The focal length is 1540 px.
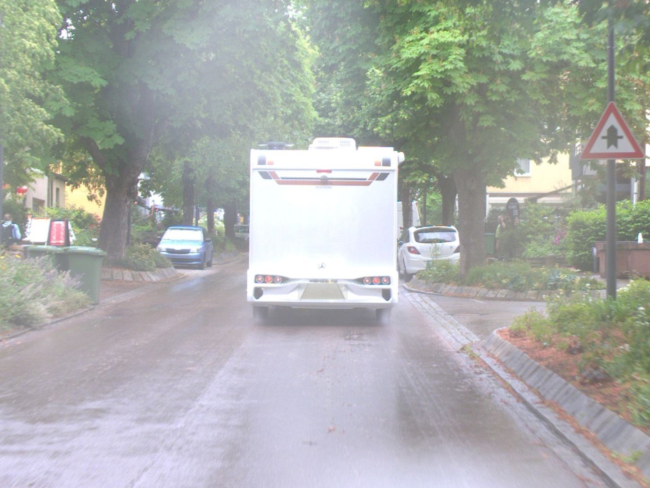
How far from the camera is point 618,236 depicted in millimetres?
42890

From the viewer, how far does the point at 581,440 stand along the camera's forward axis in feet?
35.4

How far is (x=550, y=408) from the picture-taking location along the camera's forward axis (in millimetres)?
12659

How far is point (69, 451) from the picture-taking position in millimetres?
10424

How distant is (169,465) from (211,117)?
30.4m

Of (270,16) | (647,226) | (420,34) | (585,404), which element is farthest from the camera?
(647,226)

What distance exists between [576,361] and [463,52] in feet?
50.5

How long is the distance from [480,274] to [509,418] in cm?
2162

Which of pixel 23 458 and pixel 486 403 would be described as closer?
pixel 23 458

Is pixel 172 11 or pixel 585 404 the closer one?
pixel 585 404

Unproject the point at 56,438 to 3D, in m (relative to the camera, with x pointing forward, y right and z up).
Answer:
(10.98, -1.91, -1.37)

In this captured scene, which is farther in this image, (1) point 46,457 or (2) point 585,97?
(2) point 585,97

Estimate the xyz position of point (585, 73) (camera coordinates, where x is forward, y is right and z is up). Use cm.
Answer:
(3245, 551, 357)

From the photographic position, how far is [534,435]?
11.4m

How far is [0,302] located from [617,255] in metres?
21.4

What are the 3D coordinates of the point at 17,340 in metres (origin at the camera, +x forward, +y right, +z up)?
(20.17, -4.00, -1.24)

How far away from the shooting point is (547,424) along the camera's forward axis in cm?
1171

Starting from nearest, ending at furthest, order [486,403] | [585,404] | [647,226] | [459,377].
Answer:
[585,404]
[486,403]
[459,377]
[647,226]

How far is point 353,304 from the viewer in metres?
22.4

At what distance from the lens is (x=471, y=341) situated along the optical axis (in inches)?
806

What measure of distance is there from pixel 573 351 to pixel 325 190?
774 cm

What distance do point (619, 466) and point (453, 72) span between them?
19.9 meters

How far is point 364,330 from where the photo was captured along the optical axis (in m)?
22.5
